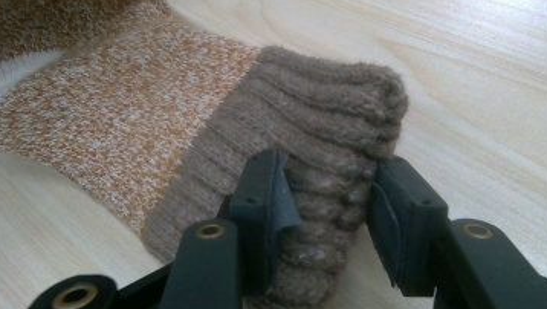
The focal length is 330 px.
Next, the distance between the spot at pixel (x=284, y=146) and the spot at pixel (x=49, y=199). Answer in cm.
My estimate is 12.8 centimetres.
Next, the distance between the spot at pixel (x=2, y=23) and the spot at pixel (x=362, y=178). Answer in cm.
My estimate is 21.9 centimetres.
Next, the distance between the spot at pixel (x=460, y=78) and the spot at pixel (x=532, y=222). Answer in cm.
My estimate is 6.8 centimetres.
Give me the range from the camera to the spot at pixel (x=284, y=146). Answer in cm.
9.7 centimetres from the camera.
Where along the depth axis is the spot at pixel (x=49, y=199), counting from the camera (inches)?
Maybe 6.3 inches.
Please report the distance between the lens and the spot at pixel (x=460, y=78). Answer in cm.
The camera is 14.7 centimetres from the spot at pixel (x=460, y=78).
